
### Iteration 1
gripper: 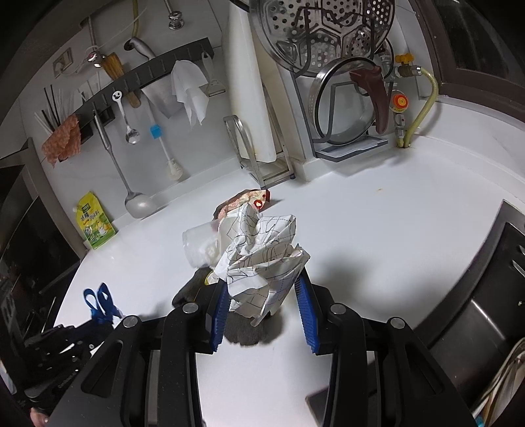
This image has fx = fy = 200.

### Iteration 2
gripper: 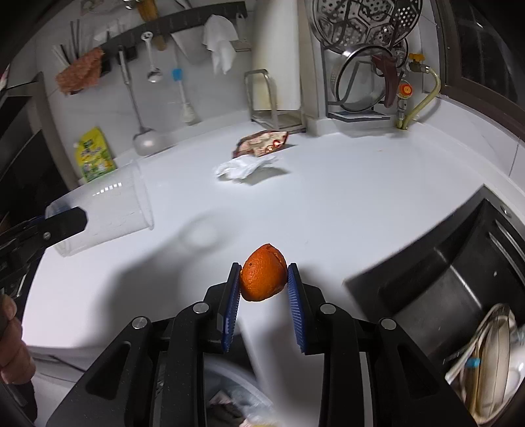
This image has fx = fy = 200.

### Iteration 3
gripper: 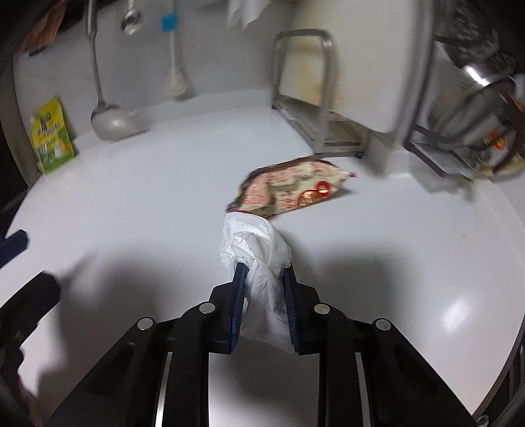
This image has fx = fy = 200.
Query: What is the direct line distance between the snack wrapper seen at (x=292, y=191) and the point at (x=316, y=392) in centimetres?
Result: 16.2 cm
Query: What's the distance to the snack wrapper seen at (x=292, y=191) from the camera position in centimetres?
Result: 17.9 cm
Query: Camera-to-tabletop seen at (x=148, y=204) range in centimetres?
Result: 19.5 cm
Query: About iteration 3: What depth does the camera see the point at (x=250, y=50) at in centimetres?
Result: 28.4 cm
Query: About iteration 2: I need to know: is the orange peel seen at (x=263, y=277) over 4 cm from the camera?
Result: yes
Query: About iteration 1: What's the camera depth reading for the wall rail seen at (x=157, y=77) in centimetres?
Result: 38.0 cm
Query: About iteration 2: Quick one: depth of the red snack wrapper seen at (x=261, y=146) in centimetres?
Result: 37.4 cm
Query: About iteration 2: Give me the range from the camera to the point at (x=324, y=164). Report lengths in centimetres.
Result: 32.6 cm
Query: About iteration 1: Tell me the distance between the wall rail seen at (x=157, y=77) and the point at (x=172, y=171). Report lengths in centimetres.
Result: 29.3 cm
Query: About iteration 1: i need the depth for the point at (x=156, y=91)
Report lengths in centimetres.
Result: 40.6 cm
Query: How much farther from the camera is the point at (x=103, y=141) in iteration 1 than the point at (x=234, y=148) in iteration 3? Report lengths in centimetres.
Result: 11.9 cm
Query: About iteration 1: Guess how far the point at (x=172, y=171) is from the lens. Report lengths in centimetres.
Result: 55.1 cm
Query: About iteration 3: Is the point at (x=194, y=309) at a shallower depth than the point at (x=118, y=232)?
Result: yes
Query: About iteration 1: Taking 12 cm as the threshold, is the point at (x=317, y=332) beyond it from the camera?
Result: no
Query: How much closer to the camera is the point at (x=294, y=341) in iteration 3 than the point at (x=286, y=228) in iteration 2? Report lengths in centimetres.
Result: 15.6 cm
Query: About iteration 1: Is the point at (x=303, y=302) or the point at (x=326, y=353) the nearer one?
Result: the point at (x=326, y=353)
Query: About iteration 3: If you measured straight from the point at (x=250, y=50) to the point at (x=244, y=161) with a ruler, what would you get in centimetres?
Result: 26.1 cm
